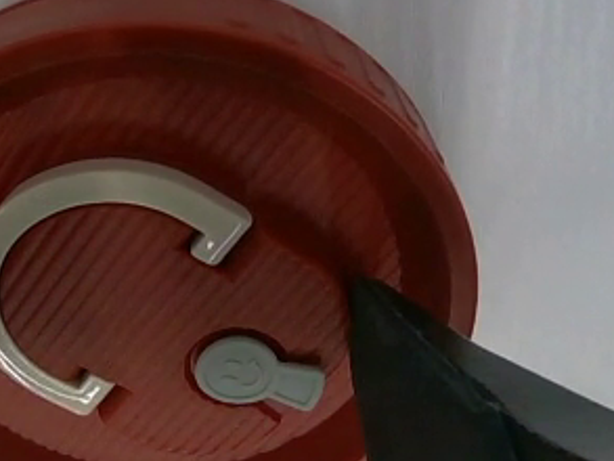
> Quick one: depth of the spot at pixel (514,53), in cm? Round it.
About 16 centimeters.
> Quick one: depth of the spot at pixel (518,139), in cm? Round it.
About 17 centimeters.
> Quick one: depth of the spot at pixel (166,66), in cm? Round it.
About 13 centimeters.
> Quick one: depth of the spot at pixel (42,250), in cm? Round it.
About 14 centimeters.
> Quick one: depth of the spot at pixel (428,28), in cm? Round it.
About 15 centimeters.
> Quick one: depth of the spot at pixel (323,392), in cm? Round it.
About 16 centimeters.
